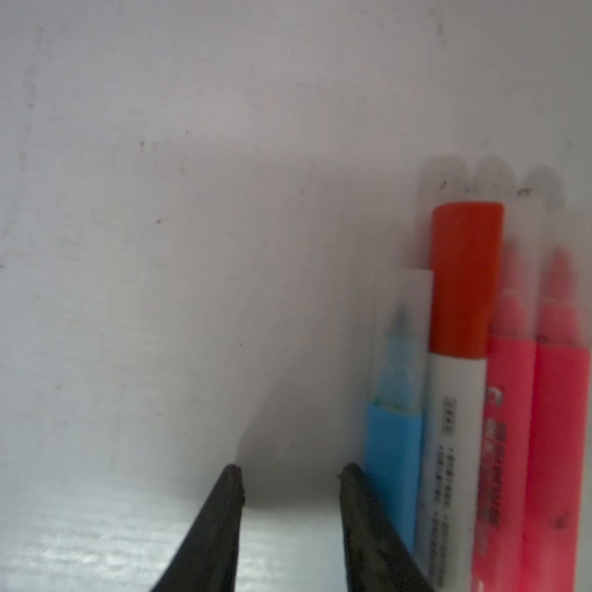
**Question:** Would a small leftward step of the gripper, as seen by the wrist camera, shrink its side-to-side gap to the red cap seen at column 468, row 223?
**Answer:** No.

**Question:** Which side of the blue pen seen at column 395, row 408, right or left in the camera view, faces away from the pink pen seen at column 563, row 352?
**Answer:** Left.

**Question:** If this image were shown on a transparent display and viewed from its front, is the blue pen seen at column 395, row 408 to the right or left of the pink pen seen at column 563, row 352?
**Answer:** Left.

